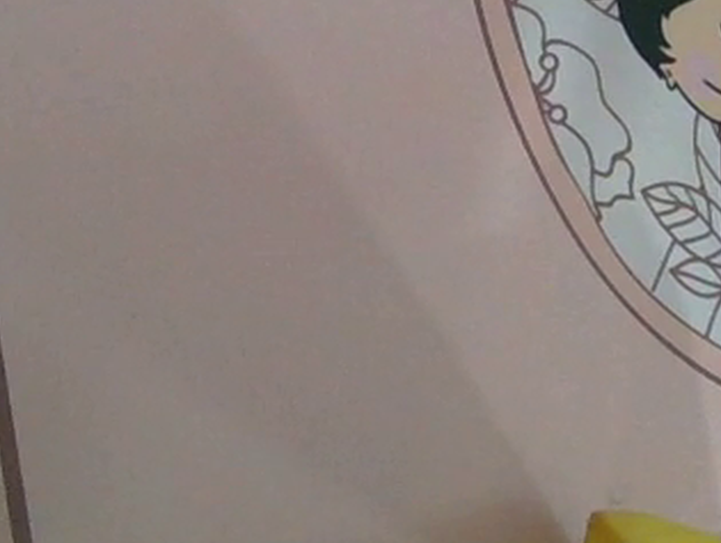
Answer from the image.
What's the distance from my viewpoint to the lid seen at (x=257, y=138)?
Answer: Looking through the camera, the lid seen at (x=257, y=138) is about 8.8 cm away.
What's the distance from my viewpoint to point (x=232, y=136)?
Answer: Looking through the camera, point (x=232, y=136) is about 8.7 cm away.
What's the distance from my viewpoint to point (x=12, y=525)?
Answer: Looking through the camera, point (x=12, y=525) is about 7.4 cm away.
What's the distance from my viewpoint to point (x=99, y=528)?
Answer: Looking through the camera, point (x=99, y=528) is about 7.7 cm away.
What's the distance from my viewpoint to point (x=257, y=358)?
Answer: Looking through the camera, point (x=257, y=358) is about 8.6 cm away.
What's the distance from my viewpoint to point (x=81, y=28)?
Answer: Looking through the camera, point (x=81, y=28) is about 8.1 cm away.
